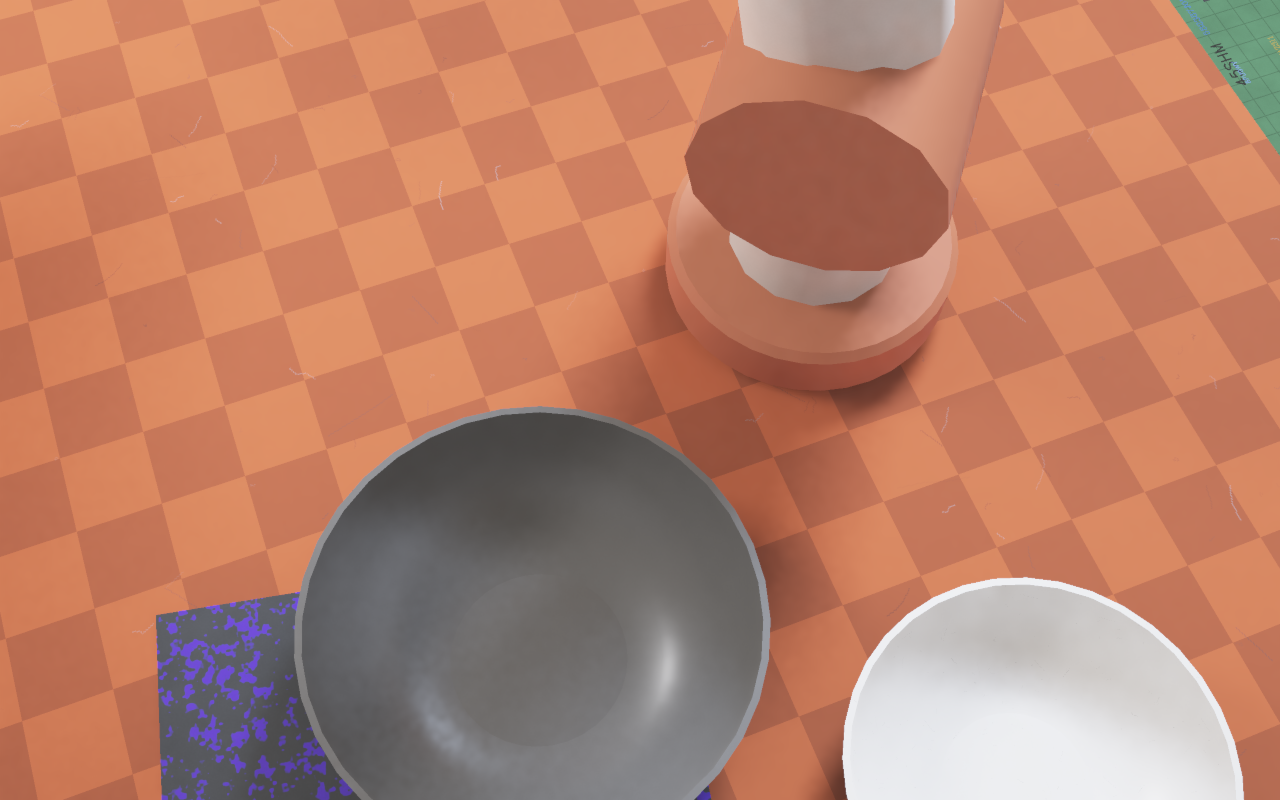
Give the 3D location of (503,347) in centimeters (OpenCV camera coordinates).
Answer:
(-6.8, -2.6, 71.4)

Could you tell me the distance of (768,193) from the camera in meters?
0.589

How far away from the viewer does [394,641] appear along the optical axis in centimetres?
63.3

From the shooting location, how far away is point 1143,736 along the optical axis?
24.39 inches

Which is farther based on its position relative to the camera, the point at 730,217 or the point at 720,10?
the point at 720,10

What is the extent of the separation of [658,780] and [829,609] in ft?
0.383

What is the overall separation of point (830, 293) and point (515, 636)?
0.216m

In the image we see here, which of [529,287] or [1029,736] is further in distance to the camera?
[529,287]

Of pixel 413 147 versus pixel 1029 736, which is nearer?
pixel 1029 736

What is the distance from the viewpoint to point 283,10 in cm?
80.7

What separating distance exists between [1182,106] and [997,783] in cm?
39.5

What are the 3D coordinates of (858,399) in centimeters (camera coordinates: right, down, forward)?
(10.7, 0.0, 70.5)

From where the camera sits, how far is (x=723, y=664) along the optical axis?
616 mm

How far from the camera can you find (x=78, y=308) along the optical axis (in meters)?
0.719

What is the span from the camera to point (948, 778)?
2.033 ft

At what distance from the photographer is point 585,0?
81.5 centimetres

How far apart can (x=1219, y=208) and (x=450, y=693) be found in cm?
46.9
